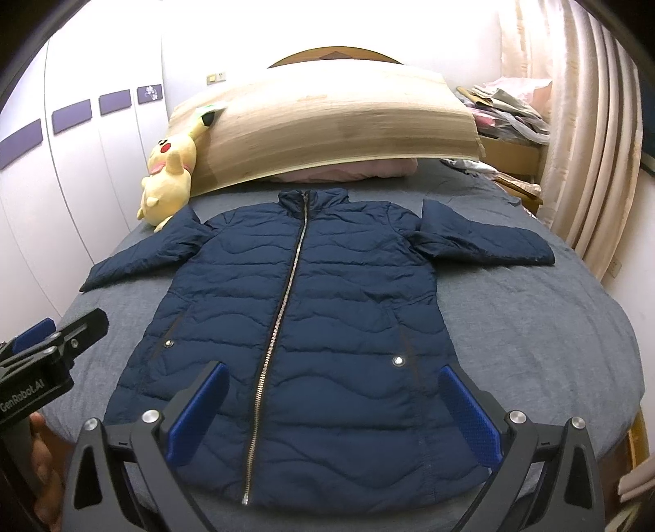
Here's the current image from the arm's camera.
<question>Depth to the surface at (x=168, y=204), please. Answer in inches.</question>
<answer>22.6 inches.</answer>
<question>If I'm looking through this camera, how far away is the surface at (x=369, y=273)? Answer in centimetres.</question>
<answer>41.1 centimetres.</answer>
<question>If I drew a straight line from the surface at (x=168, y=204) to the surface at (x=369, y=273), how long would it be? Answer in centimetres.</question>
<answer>59.9 centimetres.</answer>
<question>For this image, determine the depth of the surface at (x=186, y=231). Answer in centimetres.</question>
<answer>46.5 centimetres.</answer>
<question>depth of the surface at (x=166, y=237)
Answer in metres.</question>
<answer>0.460 metres.</answer>
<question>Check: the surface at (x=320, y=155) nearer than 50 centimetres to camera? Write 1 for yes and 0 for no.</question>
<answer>0</answer>
